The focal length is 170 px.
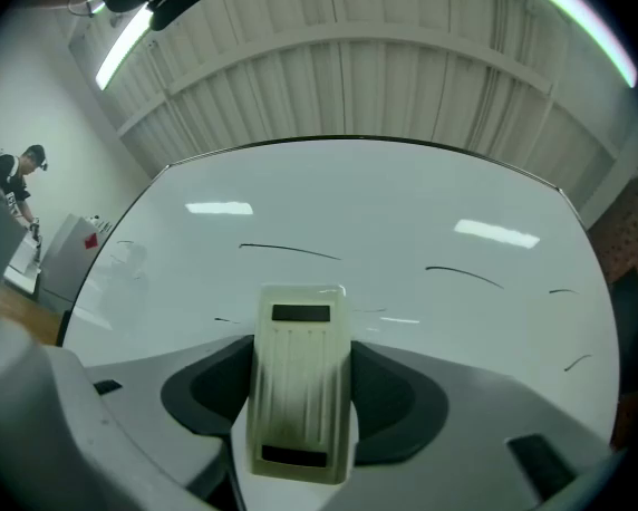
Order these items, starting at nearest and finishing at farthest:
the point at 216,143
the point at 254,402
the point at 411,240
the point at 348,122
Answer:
the point at 254,402 < the point at 411,240 < the point at 348,122 < the point at 216,143

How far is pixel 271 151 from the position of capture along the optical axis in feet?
0.995

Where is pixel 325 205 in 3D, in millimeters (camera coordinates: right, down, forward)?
(8, -59, 196)

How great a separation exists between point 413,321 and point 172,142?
266.4 cm

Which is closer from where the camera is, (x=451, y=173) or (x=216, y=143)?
(x=451, y=173)

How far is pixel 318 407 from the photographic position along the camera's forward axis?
0.067 meters

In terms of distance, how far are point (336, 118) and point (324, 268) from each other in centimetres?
144.0

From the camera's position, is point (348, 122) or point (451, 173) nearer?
point (451, 173)

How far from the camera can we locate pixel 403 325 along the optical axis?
0.119 meters

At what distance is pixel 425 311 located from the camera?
0.122 metres

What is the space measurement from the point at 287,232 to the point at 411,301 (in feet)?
0.454

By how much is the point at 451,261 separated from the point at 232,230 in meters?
0.245

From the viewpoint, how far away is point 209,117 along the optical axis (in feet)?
3.849

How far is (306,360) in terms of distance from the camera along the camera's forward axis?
76 mm

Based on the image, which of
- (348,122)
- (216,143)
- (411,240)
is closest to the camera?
(411,240)

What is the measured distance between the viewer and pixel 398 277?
0.140m

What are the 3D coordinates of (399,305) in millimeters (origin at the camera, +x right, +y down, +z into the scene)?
(66, 40, 128)

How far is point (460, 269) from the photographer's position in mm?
135

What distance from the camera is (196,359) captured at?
5.7 centimetres

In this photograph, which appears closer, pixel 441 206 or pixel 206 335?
pixel 206 335

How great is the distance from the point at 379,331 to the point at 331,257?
0.253 feet

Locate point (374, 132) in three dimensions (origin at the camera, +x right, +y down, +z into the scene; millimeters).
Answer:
(444, -967, 1134)

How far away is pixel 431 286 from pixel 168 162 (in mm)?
2985
